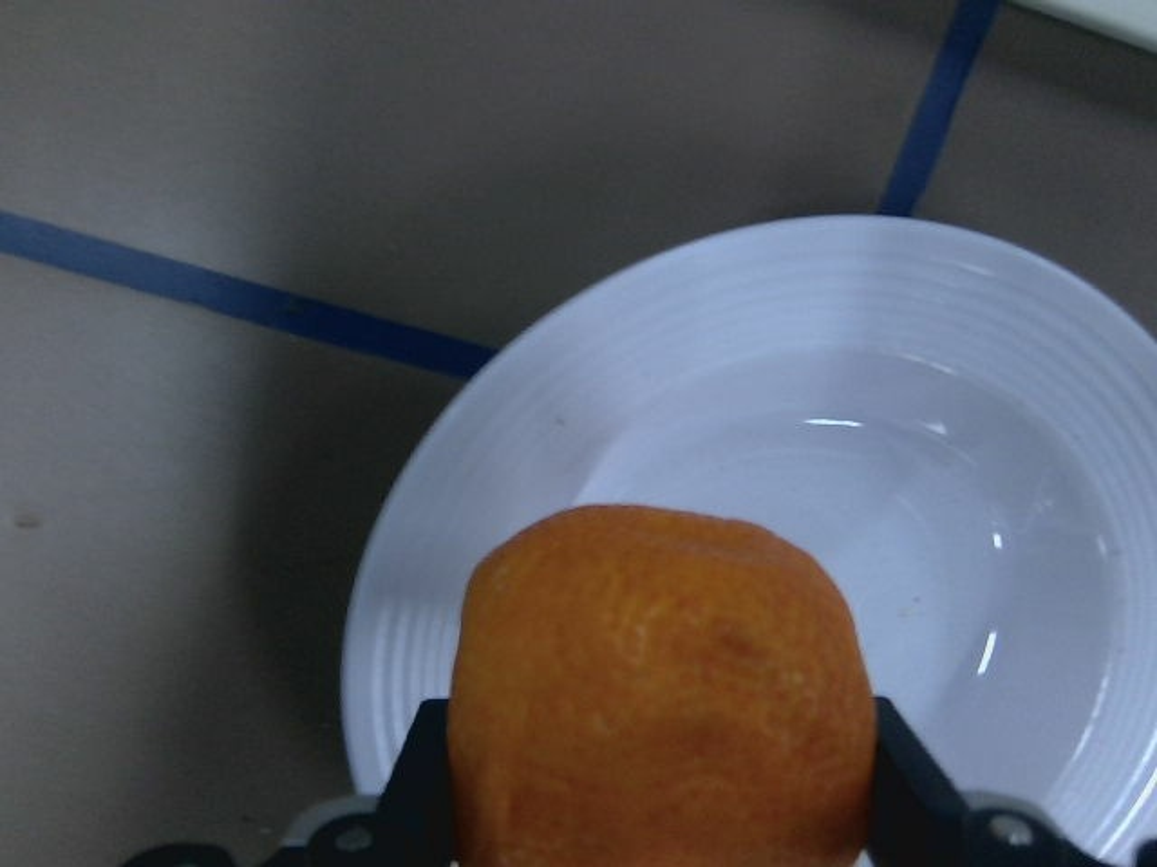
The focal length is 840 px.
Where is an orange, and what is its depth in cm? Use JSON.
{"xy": [660, 694], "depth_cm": 12.8}
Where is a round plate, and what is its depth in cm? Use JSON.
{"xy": [910, 396], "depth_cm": 20.8}
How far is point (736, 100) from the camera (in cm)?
20.9
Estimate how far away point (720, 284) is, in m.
0.186
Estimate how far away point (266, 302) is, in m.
0.211
